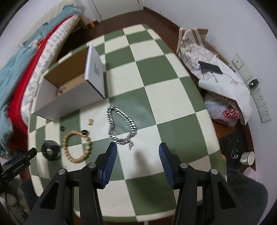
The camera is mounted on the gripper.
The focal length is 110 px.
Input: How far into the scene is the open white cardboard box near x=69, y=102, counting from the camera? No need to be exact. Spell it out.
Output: seven inches
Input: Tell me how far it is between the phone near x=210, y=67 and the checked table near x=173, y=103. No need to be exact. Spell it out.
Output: twenty inches
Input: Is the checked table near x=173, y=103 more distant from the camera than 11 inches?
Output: no
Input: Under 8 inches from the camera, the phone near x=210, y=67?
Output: no
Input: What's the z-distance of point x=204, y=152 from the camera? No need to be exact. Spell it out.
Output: six inches
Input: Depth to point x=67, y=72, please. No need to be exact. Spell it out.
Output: nine inches
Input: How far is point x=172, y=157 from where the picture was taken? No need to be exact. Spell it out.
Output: three inches
